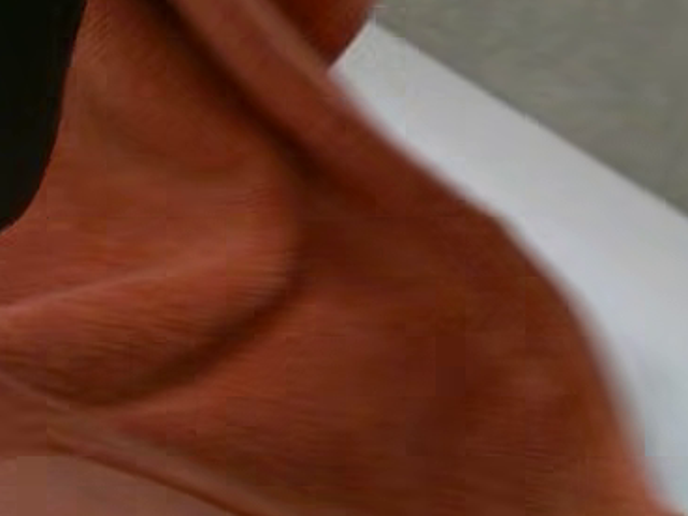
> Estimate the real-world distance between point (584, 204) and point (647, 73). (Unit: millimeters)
154 mm
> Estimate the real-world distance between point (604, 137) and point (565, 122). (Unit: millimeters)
38 mm
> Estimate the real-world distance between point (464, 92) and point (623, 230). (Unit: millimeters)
225 mm
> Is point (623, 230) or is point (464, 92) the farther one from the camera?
point (464, 92)
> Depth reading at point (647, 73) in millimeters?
535 mm
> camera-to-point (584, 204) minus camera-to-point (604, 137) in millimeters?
-111 mm
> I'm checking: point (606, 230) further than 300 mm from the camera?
yes
